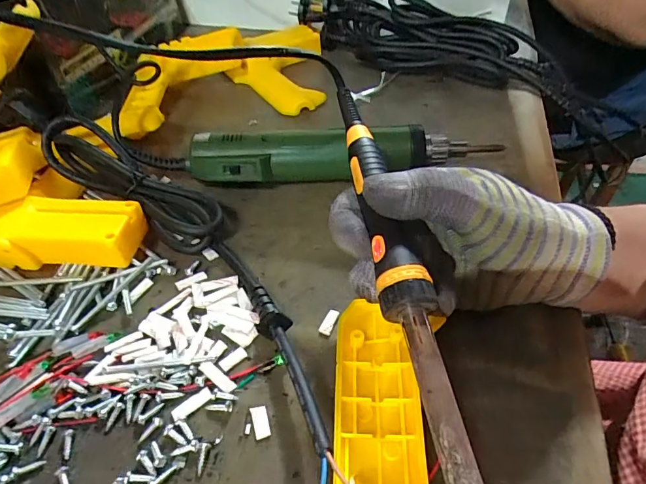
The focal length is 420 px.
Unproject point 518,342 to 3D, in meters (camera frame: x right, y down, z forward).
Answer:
(0.114, 0.058, 0.244)

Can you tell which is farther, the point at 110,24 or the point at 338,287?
the point at 110,24

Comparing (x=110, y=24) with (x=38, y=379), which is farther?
(x=110, y=24)

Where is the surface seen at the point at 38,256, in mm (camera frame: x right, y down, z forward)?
(-186, 10, 278)

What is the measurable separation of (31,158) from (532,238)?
0.357 meters

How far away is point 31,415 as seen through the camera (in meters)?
0.220

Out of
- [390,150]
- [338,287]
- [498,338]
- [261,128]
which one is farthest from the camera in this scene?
[261,128]

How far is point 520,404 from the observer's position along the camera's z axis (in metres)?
0.219

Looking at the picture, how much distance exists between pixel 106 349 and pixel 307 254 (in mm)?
137

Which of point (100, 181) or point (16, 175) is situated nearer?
point (16, 175)

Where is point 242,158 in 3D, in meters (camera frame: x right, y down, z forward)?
(-0.062, -0.064, 0.324)

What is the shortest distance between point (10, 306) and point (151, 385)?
11.3 centimetres

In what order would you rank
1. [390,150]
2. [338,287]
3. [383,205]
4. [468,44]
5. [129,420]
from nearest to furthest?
[383,205]
[129,420]
[338,287]
[390,150]
[468,44]

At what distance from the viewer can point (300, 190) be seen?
0.345 metres

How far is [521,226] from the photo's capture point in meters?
0.197

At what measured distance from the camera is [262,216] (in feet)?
1.063

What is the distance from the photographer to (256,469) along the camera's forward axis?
201mm

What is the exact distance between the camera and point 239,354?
243 mm

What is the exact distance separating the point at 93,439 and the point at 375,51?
0.432m

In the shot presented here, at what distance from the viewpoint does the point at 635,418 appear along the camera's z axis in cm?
21.3

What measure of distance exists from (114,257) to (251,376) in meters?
0.122

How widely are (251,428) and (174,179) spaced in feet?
0.731

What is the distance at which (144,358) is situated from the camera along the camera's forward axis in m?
0.241
